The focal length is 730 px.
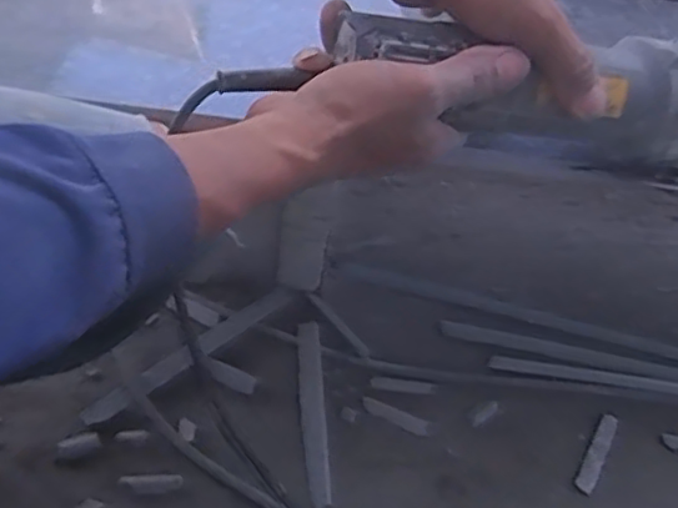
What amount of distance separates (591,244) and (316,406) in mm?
357

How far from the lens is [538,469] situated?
618 millimetres

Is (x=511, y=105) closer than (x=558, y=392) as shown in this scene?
Yes

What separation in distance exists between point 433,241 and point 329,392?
21.2 centimetres

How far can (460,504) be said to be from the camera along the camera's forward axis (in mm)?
592

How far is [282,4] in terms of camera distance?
569 millimetres

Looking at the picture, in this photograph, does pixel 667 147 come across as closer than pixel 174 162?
No

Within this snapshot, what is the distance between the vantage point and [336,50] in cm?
40.3

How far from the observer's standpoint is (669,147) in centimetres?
44.4

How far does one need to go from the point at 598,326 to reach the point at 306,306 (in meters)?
0.29

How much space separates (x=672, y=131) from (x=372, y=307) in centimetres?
33.4

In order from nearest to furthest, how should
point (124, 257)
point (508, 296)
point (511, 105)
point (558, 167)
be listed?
point (124, 257) < point (511, 105) < point (558, 167) < point (508, 296)

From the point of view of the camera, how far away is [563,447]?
0.63m

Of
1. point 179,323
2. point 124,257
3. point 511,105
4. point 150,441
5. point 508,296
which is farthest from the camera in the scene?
point 508,296

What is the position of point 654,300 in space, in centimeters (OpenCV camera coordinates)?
(32.4, 4.7, 76.5)

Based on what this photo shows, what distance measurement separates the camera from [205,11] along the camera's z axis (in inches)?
22.04

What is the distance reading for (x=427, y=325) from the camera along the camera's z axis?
692mm

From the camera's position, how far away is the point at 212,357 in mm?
640

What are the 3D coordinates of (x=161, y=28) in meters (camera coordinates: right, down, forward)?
(-0.134, -0.171, 0.542)

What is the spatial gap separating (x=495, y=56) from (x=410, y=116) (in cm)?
6.6

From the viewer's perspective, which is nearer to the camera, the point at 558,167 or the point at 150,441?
the point at 558,167

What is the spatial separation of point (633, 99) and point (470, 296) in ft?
1.05

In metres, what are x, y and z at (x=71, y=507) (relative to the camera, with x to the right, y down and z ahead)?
(-0.208, 0.197, 0.563)
